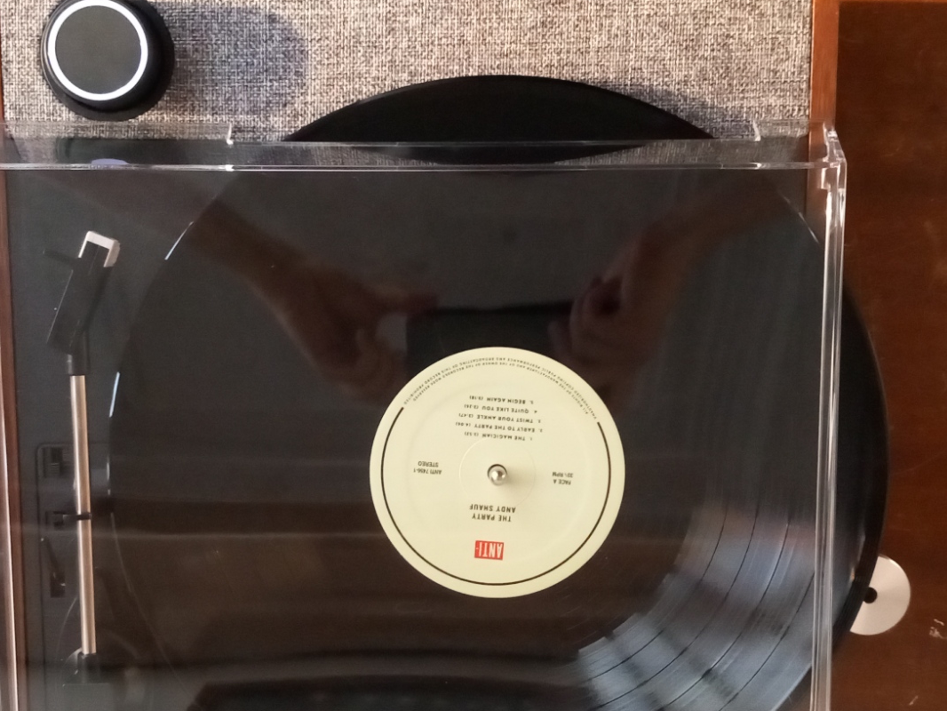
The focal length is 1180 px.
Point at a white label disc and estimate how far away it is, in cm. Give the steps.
Location: (497, 471)
Endpoints: (370, 471), (623, 471)
Apparent size = 623 - 370 = 253 px
Real size ~ 9.8 cm
Distance = focal length * real size / apparent size = 1180 * 9.8 / 253 = 45.7 cm
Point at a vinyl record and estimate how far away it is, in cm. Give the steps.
Location: (457, 285)
Endpoints: (107, 476), (883, 428)
Apparent size = sqrt((883 - 107)**2 + (476 - 428)**2) = 777 px
Real size ~ 29.9 cm
Distance = focal length * real size / apparent size = 1180 * 29.9 / 777 = 45.4 cm
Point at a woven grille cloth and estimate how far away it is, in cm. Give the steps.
Location: (425, 36)
Endpoints: (7, 36), (801, 36)
Apparent size = 801 - 7 = 794 px
Real size ~ 32.1 cm
Distance = focal length * real size / apparent size = 1180 * 32.1 / 794 = 47.7 cm
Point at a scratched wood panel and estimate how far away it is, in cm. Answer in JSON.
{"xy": [908, 259], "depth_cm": 51.0}
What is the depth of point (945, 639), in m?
0.524
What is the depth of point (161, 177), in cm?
45.3
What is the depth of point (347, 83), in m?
0.480
